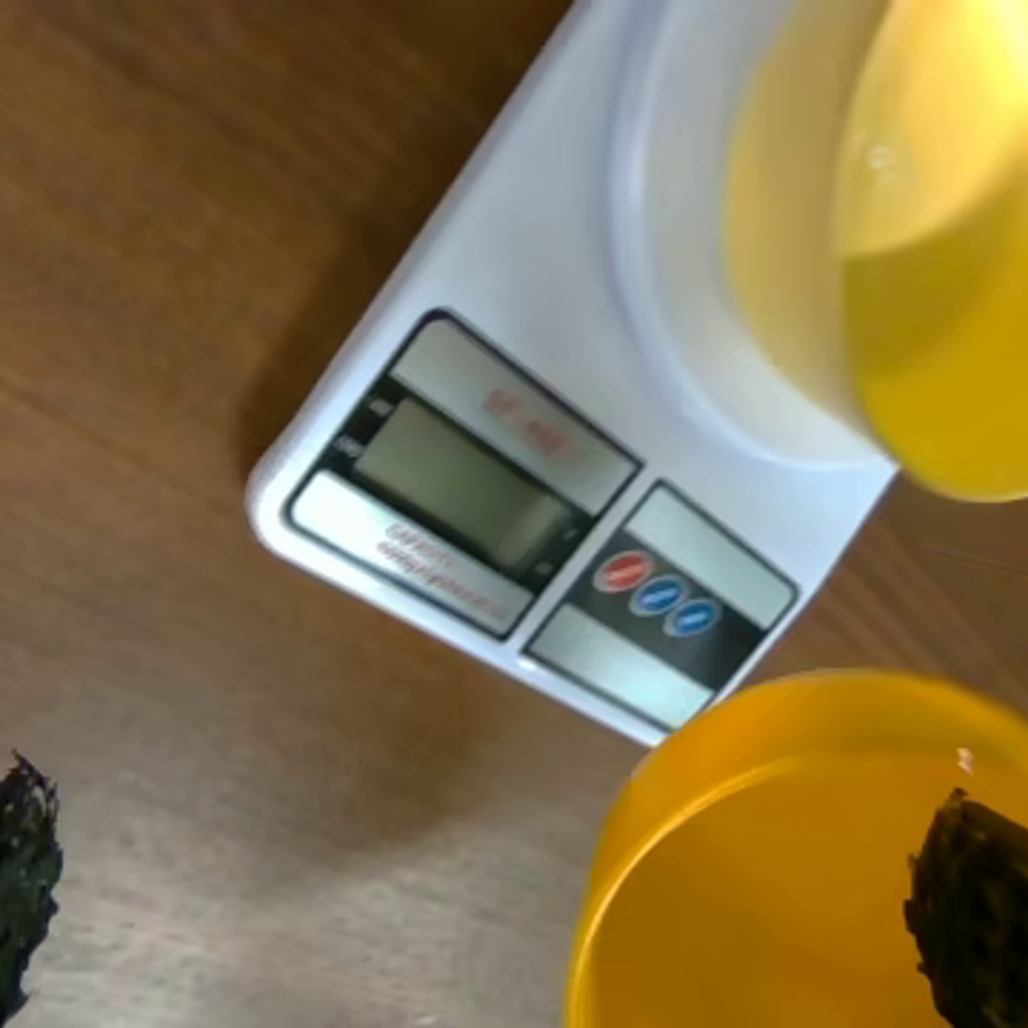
Q1. The display @ (426, 461): how wide?
A1. 1.8 cm.

Q2. What's the z-distance of the display @ (426, 461) from the camera?
A2. 20.1 cm.

Q3. Depth to the scale @ (535, 481), please.
A3. 21.3 cm.

